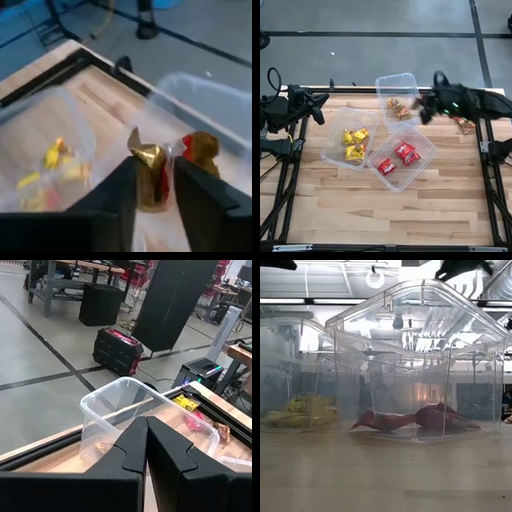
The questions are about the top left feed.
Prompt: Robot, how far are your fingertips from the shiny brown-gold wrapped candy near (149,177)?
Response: 1.1 centimetres

